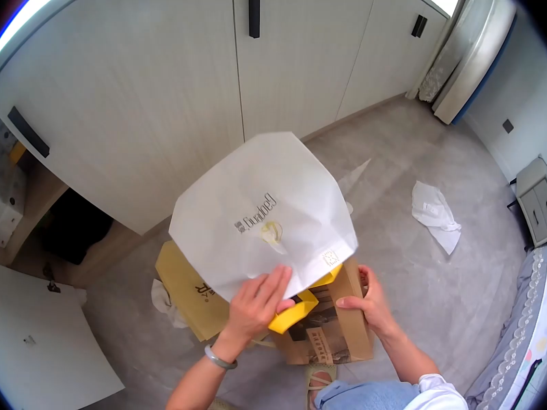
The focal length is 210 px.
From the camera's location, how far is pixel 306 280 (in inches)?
11.59

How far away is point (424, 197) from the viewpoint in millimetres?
730

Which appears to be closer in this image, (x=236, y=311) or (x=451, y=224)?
(x=236, y=311)

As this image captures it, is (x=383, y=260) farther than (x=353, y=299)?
Yes

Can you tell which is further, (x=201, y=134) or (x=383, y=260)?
(x=383, y=260)

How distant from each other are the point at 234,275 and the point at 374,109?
3.484ft

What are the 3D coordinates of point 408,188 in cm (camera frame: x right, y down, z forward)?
(55.6, -7.4, 74.0)

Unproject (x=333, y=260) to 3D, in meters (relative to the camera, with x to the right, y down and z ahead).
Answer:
(0.087, 0.079, 0.289)

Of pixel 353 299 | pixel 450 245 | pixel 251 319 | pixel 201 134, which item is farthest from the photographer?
pixel 450 245

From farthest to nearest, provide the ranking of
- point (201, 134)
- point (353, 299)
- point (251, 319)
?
point (201, 134), point (353, 299), point (251, 319)

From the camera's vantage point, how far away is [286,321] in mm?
270

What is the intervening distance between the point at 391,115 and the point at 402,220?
0.619 m

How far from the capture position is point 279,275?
0.312m

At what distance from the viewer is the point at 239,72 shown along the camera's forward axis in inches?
13.97

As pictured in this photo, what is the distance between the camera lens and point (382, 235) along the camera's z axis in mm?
658

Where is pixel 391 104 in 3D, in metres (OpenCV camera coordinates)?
(0.679, -0.588, 0.981)

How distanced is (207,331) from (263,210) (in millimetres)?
348

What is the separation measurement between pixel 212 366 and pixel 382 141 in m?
1.008

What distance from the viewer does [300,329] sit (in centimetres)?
37.3

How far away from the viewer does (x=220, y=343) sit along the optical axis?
28.9 centimetres

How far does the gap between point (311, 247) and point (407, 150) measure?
0.852 meters

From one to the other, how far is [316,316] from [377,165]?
658 mm

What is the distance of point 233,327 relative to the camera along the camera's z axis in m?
0.290
